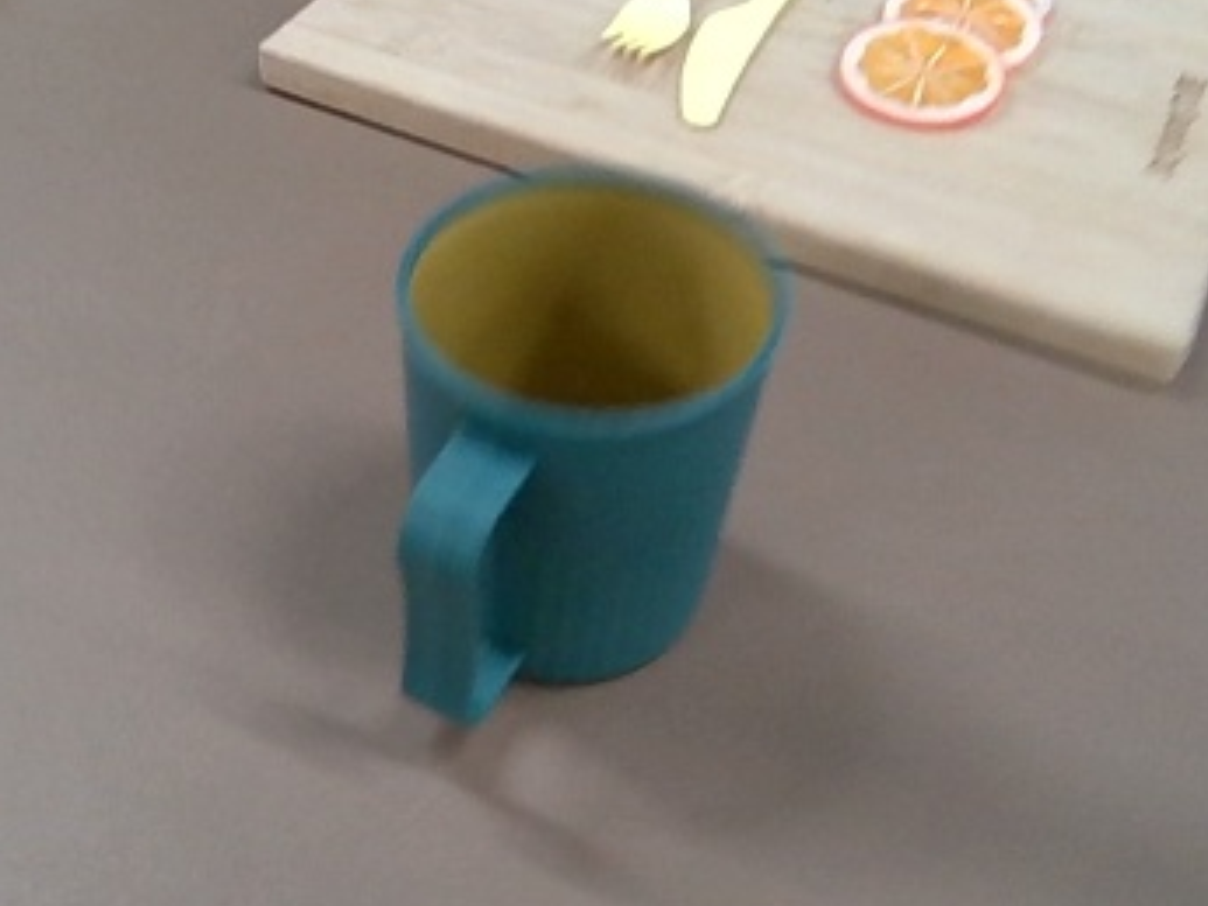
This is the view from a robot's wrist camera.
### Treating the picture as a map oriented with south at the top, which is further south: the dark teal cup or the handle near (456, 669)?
The dark teal cup.

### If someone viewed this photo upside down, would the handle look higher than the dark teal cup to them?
Yes.

